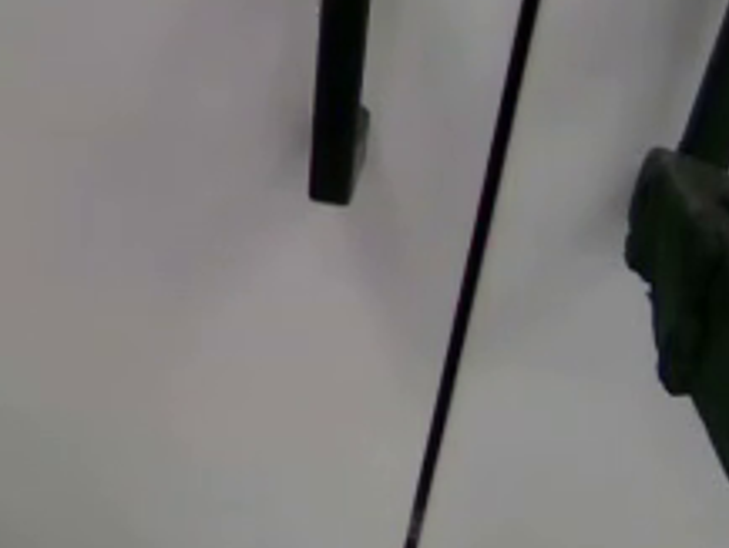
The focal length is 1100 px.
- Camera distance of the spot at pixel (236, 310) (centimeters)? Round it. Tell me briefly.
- From where the picture was taken, the spot at pixel (236, 310) is about 34 cm away.
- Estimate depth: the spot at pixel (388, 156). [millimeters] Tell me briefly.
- The distance from the camera to the spot at pixel (388, 156) is 293 mm.
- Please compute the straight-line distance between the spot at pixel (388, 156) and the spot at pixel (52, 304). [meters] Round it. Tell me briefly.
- distance from the spot at pixel (388, 156) to the spot at pixel (52, 304) is roughly 0.13 m
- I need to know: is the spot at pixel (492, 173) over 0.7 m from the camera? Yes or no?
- No.
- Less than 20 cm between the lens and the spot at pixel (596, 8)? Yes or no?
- No.
